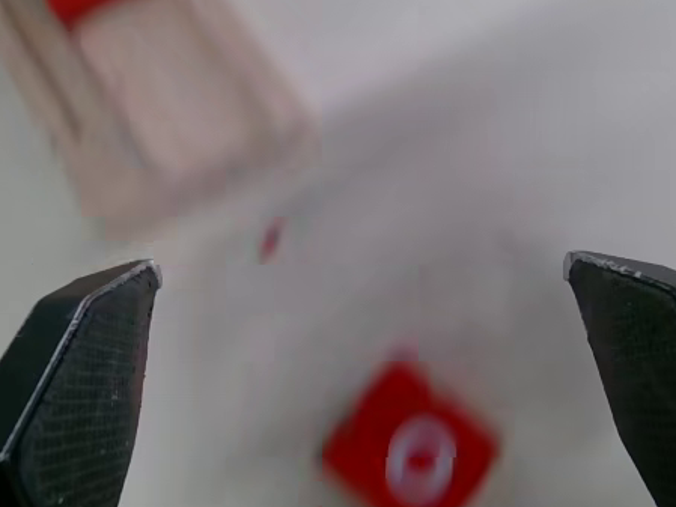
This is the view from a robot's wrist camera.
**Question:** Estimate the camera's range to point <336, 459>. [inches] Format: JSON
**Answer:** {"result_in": 4.8}

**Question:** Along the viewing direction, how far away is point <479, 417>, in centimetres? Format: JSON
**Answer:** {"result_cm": 12.3}

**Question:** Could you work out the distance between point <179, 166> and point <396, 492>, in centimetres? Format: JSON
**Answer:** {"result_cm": 9.2}

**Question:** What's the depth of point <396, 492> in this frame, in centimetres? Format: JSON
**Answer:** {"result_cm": 11.9}

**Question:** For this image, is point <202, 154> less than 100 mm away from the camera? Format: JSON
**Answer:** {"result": false}

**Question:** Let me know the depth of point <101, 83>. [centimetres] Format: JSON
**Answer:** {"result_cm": 15.8}

